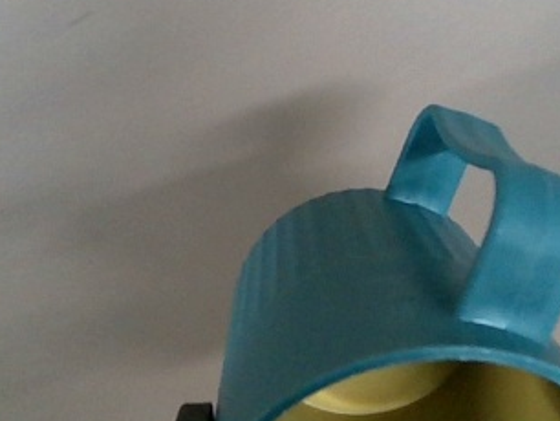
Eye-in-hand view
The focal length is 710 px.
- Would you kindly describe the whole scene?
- A blue-teal cup with a looped handle lies in the lower right, with its yellowish inside partly visible. It is against a plain, pale grey surface with soft shadows across it. A small dark object peeks in at the bottom edge.
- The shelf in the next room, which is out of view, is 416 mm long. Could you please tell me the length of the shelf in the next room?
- 416 mm
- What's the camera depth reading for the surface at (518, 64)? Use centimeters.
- 25.8 centimetres
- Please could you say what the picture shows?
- The picture shows a close view of a teal cup with a handle and a yellow interior against a plain greyish surface.
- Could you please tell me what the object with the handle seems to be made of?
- It seems to be made of plastic.
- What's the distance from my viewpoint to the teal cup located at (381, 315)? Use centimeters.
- 12.2 centimetres
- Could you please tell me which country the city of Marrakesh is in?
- Marrakesh is in Morocco.
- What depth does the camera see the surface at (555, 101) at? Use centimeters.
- 26.4 centimetres
